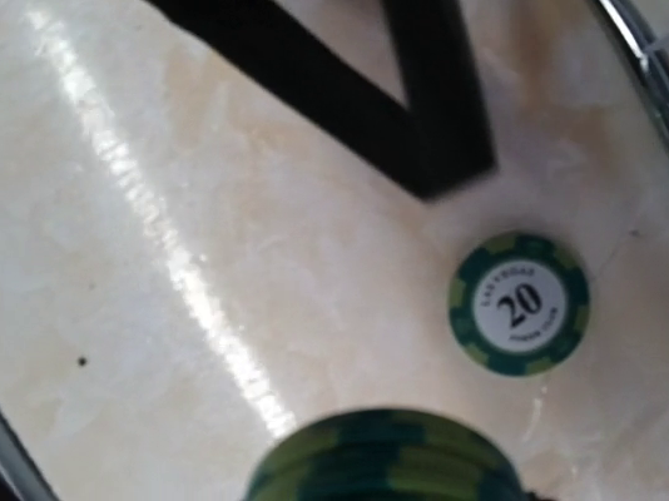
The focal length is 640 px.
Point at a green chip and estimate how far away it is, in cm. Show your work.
Position in the image: (520, 301)
Opposite edges: (486, 366), (553, 244)
Span in the image = √((553 - 486)² + (366 - 244)²) = 139 px
Physical span ≈ 3.9 cm
Depth = focal length · physical span / span in the image = 640 · 3.9 / 139 = 18.0 cm
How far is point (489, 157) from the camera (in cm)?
10.7
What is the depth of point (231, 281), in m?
0.181
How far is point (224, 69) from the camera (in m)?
0.176
